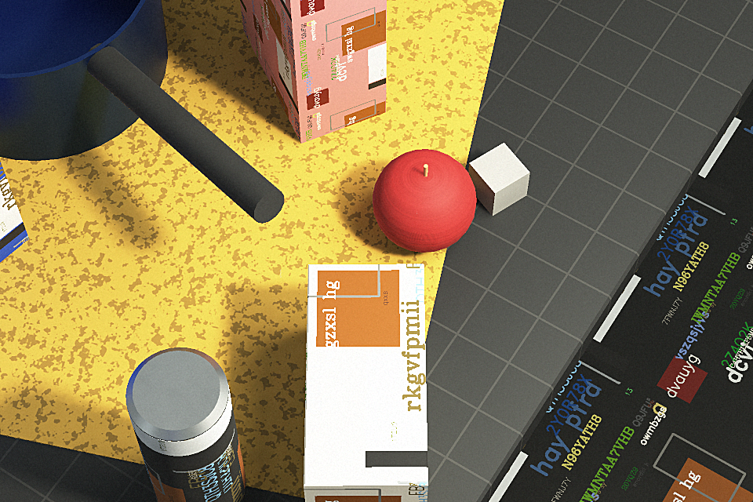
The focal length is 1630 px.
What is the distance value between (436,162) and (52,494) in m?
0.302

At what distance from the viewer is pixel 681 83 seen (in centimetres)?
109.7

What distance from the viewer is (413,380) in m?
0.899

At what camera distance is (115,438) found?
0.968m

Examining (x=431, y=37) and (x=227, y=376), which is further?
(x=431, y=37)

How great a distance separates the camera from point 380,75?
104.5cm

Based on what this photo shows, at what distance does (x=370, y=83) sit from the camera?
3.438ft

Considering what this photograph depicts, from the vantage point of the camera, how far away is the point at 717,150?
7.194 feet

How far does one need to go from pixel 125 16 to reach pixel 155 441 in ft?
1.285

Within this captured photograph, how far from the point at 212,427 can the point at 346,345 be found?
0.358 ft

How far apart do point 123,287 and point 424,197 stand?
0.650 ft

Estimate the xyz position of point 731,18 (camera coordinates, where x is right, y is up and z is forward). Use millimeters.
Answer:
(245, 160, 1124)

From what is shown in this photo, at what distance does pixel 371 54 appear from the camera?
3.352ft

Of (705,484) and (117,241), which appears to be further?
(705,484)

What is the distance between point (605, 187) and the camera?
1.056 m

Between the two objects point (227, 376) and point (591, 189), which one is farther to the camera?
point (591, 189)

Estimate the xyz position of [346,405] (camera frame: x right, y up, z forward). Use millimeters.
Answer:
(-17, -84, 892)
